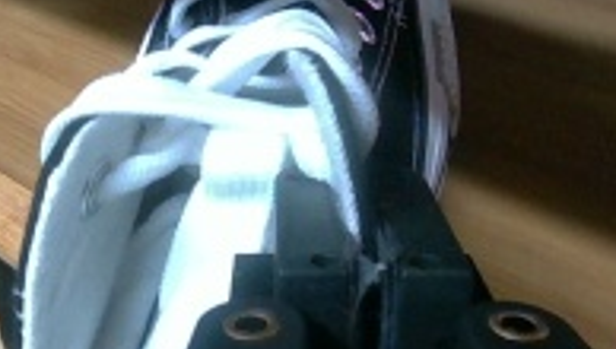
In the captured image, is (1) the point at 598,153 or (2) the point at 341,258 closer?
(2) the point at 341,258

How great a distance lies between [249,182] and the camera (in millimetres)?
119

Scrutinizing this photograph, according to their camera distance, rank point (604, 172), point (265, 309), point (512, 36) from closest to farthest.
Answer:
point (265, 309)
point (604, 172)
point (512, 36)

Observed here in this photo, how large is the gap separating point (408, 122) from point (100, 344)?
2.98 inches

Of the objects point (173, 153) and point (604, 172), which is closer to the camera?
point (173, 153)

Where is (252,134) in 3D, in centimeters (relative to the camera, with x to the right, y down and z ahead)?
(-1.0, -0.7, 12.1)

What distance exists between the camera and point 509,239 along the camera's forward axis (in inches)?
7.22

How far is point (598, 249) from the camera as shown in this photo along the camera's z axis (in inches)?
7.04

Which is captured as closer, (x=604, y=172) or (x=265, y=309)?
(x=265, y=309)

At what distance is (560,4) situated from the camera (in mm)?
246

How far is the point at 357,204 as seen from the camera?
3.83 inches

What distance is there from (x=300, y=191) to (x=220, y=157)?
0.023 meters

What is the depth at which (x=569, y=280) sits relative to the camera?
0.174 metres

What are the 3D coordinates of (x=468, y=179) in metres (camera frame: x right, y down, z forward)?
(0.045, 0.001, 0.198)

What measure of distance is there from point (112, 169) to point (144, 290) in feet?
0.085

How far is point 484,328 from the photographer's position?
73 mm

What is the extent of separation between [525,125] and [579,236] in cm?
4.2

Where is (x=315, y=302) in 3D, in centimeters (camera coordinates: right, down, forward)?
(0.1, 1.5, 8.1)

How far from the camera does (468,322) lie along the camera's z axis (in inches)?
2.91

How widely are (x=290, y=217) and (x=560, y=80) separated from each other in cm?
15.5

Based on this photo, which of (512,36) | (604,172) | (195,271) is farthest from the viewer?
(512,36)

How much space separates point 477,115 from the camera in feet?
0.705

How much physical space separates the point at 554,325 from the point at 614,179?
0.133 m
